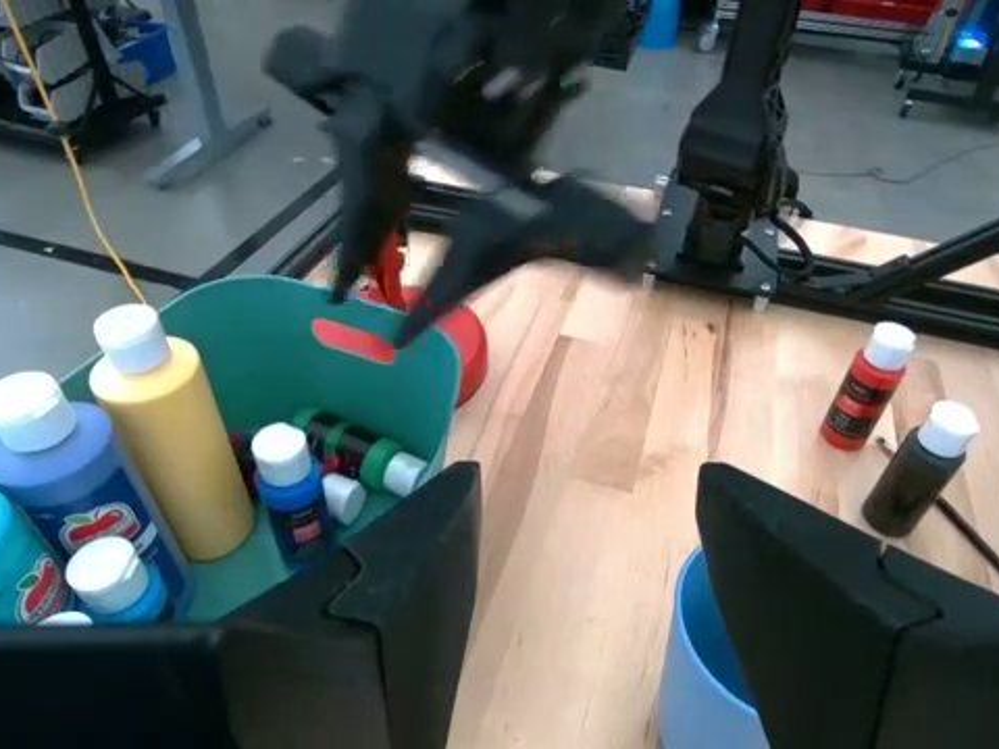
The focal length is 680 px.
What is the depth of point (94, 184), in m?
2.436
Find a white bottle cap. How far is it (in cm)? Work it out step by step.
Position in the image: (125, 329)
Edges: (120, 306), (141, 371)
Size in pixels = √((141 - 120)² + (371 - 306)²) = 68 px
Actual size ≈ 3.3 cm
Distance from the camera = focal length · actual size / size in pixels = 680 · 3.3 / 68 = 33.0 cm
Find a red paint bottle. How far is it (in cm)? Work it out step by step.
Position in the image: (875, 373)
Edges: (839, 445), (899, 324)
Size in pixels = √((899 - 839)² + (445 - 324)²) = 135 px
Actual size ≈ 9.9 cm
Distance from the camera = focal length · actual size / size in pixels = 680 · 9.9 / 135 = 49.9 cm
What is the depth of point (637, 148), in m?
2.947
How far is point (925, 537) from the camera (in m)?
0.448
